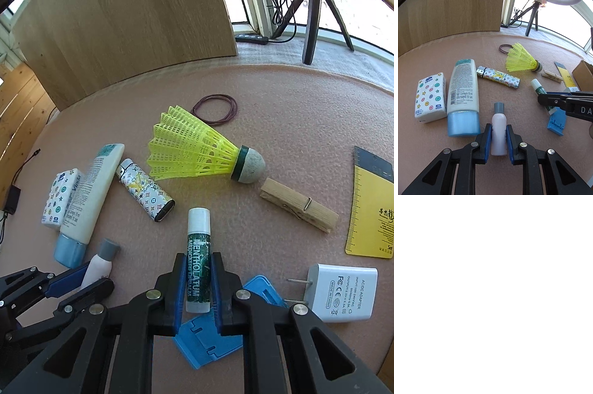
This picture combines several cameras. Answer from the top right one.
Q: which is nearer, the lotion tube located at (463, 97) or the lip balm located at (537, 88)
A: The lotion tube
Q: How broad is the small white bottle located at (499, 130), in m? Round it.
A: 0.02 m
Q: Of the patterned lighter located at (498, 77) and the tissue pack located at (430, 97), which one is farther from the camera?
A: The patterned lighter
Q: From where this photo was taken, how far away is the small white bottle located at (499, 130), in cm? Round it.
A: 11 cm
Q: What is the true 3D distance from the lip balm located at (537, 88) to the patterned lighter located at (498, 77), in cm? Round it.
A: 7 cm
